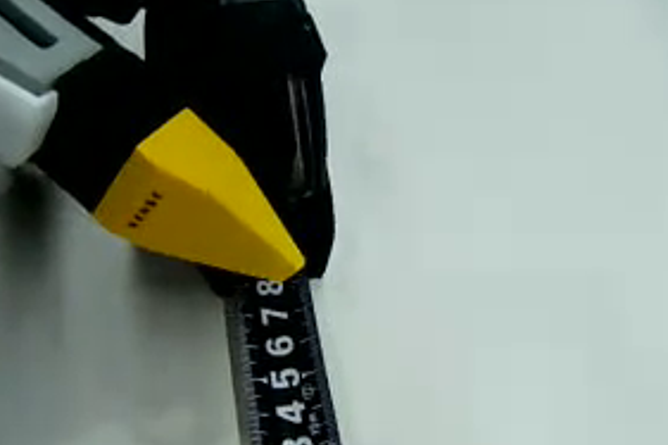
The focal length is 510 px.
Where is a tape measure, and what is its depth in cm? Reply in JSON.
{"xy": [291, 439], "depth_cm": 12.4}
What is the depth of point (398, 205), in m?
0.175
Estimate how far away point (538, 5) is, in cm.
24.7
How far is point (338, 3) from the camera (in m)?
0.248
